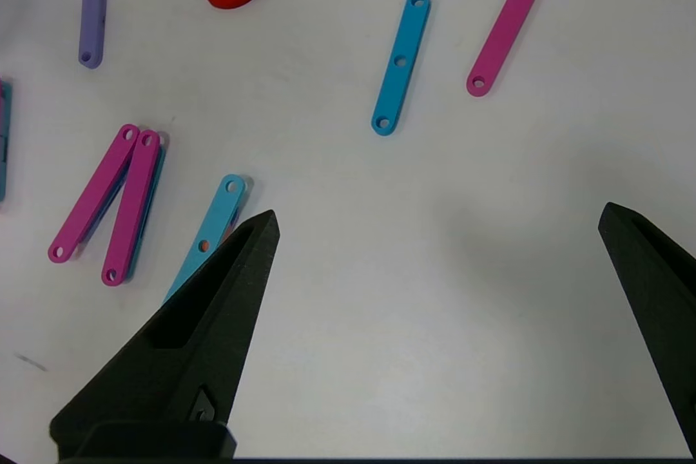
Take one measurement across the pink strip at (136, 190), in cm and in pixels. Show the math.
Real size ≈ 12.8 cm
Opposite edges: (111, 285), (152, 131)
Size in pixels = √((152 - 111)² + (285 - 131)²) = 159 px
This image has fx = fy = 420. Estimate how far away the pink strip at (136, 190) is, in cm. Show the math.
Distance = focal length × real size / size in pixels = 420 × 12.8 / 159 = 33.8 cm
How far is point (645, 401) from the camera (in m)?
0.257
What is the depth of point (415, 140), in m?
0.313
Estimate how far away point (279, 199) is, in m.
0.324
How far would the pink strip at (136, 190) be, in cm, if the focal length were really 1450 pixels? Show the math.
Distance = focal length × real size / size in pixels = 1450 × 12.8 / 159 = 116.7 cm
